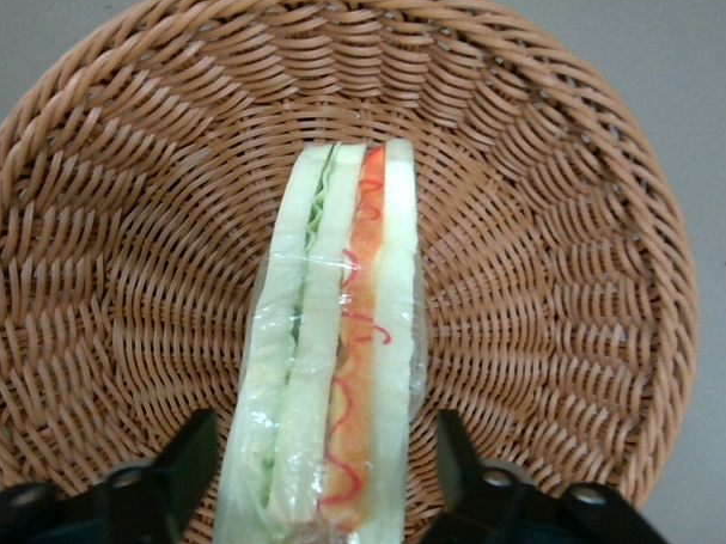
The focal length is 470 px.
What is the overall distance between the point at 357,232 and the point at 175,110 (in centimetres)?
9.7

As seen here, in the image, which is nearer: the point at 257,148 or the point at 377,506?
the point at 377,506

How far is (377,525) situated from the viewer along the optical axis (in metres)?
0.116

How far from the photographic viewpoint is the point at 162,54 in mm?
166

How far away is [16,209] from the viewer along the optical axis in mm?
177

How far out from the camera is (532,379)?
227mm

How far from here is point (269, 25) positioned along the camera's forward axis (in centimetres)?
16.8

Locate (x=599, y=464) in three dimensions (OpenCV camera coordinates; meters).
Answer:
(0.103, 0.084, 0.199)

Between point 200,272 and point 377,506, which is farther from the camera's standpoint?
point 200,272

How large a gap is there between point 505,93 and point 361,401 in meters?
0.126

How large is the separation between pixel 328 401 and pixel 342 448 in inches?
0.52

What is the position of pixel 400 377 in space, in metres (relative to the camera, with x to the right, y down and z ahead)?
(0.011, 0.031, 0.135)

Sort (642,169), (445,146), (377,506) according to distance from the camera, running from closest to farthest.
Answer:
(377,506), (642,169), (445,146)

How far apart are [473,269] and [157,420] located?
17.3 centimetres

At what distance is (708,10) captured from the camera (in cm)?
21.5

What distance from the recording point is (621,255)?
0.602 ft

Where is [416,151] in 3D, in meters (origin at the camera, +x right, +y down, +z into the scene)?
(0.024, -0.054, 0.210)

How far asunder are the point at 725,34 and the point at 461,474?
0.784 feet

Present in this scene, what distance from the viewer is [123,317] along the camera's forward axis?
0.733 feet

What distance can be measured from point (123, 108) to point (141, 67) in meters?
0.019

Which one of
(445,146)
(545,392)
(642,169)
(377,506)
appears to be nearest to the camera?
(377,506)

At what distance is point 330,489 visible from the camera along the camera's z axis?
0.117m

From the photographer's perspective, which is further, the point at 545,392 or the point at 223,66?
the point at 545,392
